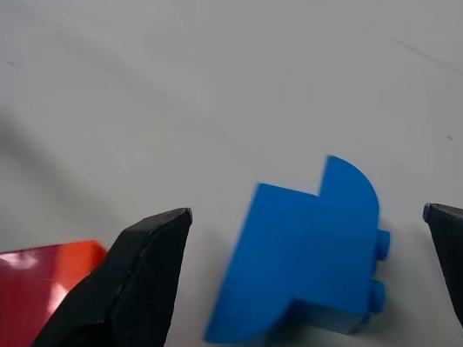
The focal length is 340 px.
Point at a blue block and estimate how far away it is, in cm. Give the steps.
Position in the image: (308, 251)
Edge pixels: (239, 239), (385, 291)
Span in pixels = √((385 − 239)² + (291 − 239)²) = 155 px
True span ≈ 4.4 cm
Distance from the camera = focal length × true span ÷ span in pixels = 340 × 4.4 ÷ 155 = 9.7 cm
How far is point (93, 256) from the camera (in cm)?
10.1
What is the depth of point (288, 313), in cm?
9.6
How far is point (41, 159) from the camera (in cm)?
14.8
